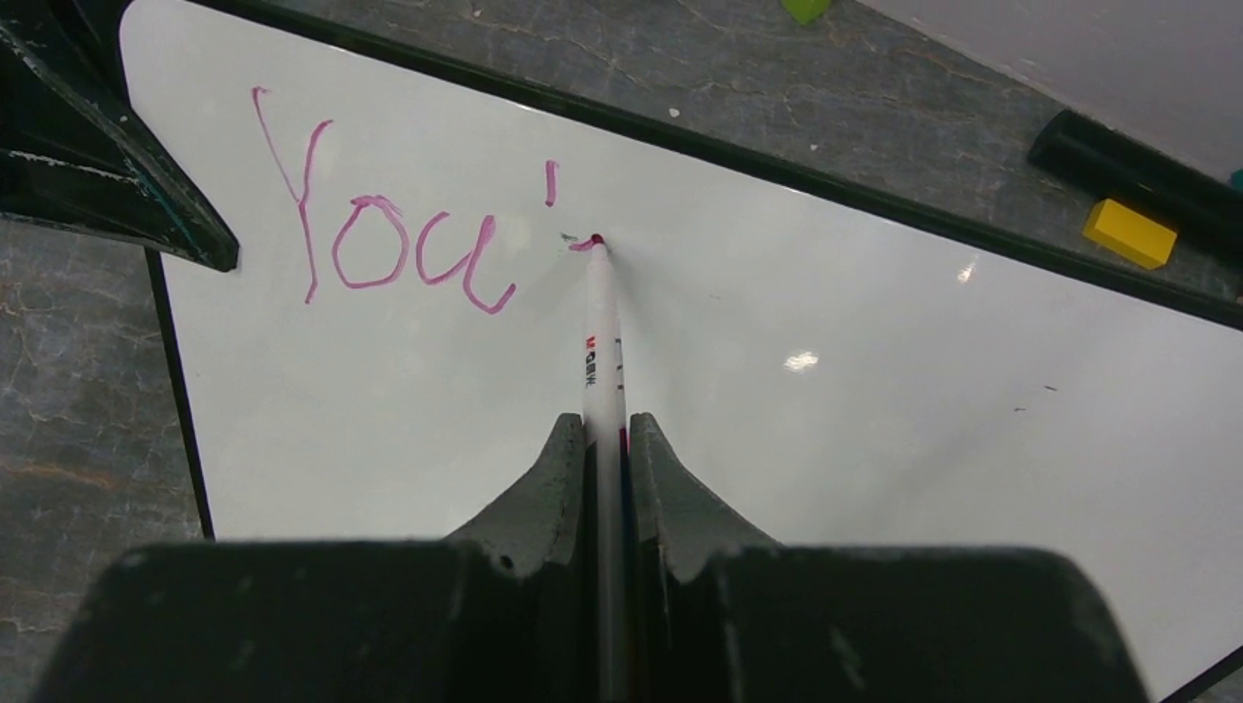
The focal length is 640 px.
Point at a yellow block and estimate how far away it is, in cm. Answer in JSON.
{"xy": [1130, 232], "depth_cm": 41.4}
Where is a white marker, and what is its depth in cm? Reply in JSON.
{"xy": [598, 337], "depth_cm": 15.9}
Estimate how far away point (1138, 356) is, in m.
0.17
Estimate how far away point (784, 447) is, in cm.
21.5
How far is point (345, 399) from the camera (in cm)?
25.0
